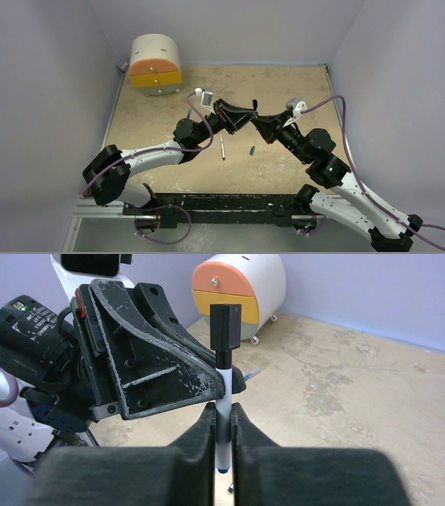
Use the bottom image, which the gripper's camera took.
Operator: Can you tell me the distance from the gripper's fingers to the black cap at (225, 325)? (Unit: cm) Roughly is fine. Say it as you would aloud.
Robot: six centimetres
